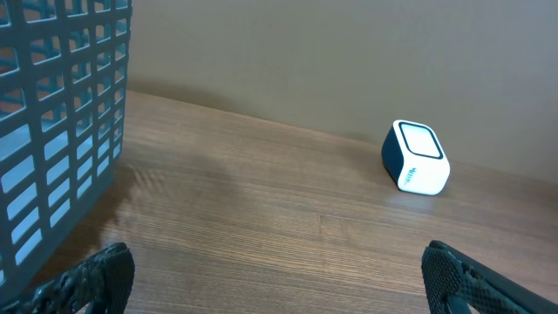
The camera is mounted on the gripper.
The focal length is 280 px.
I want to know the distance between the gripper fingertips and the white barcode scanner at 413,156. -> Looks like 0.440 metres.
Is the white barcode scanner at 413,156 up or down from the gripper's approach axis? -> It's down in the gripper's frame.
